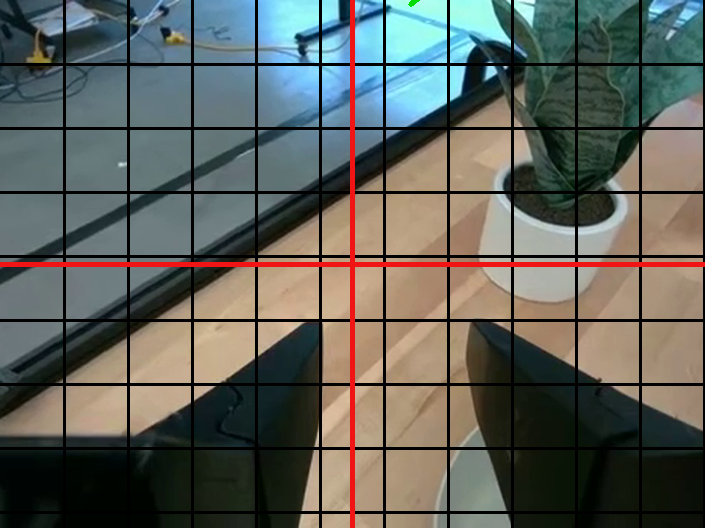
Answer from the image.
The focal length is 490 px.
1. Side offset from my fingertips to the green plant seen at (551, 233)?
right: 12.4 cm
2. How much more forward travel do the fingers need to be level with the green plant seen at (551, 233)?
22.0 cm
